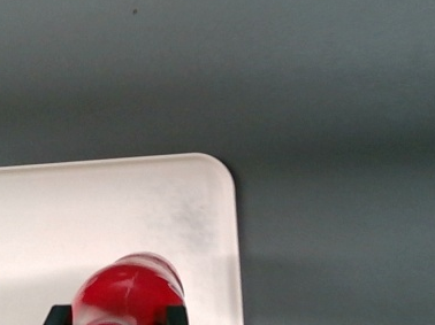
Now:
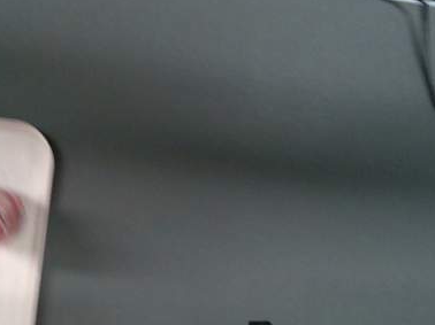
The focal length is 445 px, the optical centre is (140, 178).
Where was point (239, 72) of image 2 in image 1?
[409, 53]
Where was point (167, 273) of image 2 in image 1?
[372, 278]
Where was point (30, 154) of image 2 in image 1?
[208, 181]
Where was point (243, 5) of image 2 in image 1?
out of view
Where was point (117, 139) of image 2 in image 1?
[291, 149]
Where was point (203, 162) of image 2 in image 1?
[387, 155]
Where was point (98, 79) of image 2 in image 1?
[259, 94]
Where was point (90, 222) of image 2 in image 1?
[280, 237]
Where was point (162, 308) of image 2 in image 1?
[375, 315]
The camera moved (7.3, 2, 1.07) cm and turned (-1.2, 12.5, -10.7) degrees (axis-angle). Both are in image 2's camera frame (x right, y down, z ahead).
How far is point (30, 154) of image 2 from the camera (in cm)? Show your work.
Same point in image 1: (208, 181)
Lens distortion: small
Without the rotation = (208, 181) rotated by (1.2, -12.5, 10.7) degrees = (110, 175)
Parallax in x = 110 - 30 = 80 px
Pixels from centre = 110 - 140 = -30 px
Depth = (focal length × move right - pixels from centre × move ahead) / parallax = (445 × 7.3 - (-30) × 1.07) / 80 = (3248.5 - (-32.1)) / 80 = 3280.6 / 80 = 41.0 cm
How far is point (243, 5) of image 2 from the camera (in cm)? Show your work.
Same point in image 1: out of view, so can't triangulate
Depth by eye ≈ 43.4 cm
